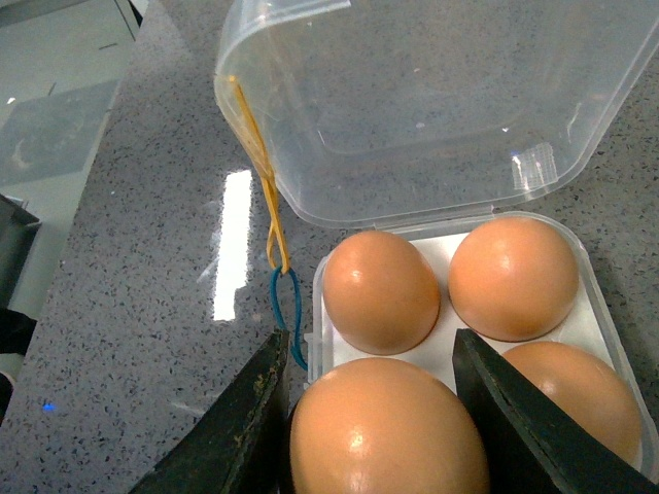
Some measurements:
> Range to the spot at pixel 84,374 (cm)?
21.3
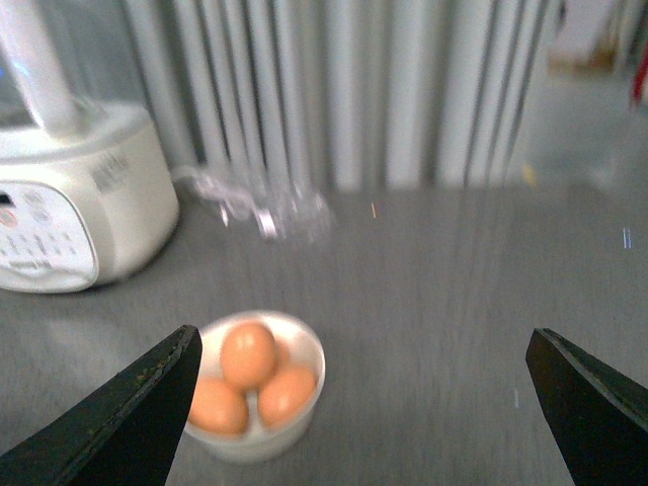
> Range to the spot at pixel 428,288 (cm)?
41.0
